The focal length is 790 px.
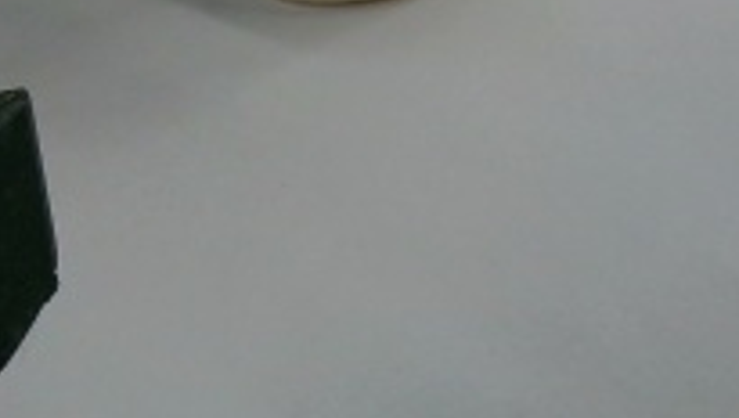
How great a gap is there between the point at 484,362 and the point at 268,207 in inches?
3.22

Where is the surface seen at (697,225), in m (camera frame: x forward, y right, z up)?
(0.202, 0.085, -0.004)

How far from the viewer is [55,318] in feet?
0.669

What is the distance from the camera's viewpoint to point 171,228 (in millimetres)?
225

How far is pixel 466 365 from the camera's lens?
0.178 metres

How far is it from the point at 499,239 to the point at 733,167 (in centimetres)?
7.1

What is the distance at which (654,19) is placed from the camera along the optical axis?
285 mm

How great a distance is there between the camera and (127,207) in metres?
0.235

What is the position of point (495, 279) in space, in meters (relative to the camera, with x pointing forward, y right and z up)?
(0.197, 0.031, -0.017)

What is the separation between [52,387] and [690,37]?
9.08 inches

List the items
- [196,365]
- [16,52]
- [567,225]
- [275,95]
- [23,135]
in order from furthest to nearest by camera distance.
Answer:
[16,52] → [275,95] → [567,225] → [196,365] → [23,135]

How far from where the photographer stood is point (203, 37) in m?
0.314

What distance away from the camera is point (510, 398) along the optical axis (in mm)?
170

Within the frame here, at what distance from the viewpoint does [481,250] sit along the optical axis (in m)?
0.204

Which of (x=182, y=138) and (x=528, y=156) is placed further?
(x=182, y=138)

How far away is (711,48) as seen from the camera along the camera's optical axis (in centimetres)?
26.6

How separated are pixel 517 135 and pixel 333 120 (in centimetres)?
6.0

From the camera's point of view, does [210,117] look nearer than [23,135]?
No

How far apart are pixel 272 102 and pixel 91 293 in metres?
0.093

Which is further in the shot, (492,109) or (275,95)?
(275,95)

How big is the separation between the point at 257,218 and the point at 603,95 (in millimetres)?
118

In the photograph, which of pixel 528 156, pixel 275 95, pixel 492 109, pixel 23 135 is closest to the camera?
pixel 23 135

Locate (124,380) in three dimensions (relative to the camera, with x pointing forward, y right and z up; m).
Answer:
(0.187, -0.057, -0.039)
